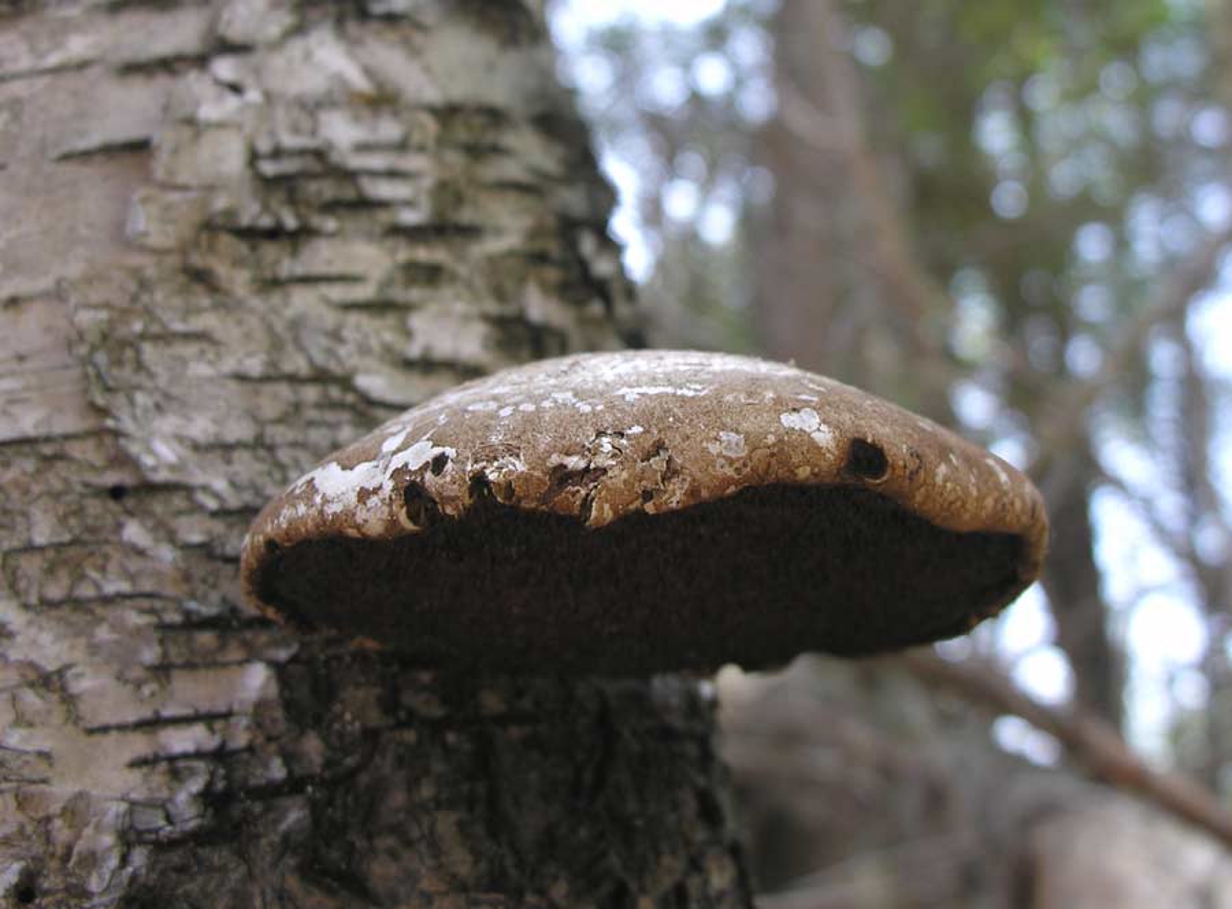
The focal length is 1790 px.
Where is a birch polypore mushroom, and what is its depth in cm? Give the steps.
Position in the image: (648, 520)
Opposite edges: (253, 531), (1042, 509)
Size in the image = √((1042 - 253)² + (531 - 509)²) = 789 px
Actual size ≈ 15.0 cm
Depth = focal length × actual size / size in the image = 1790 × 15.0 / 789 = 34.0 cm
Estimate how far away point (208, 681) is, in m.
0.379
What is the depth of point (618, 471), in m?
0.312
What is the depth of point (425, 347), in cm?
44.7
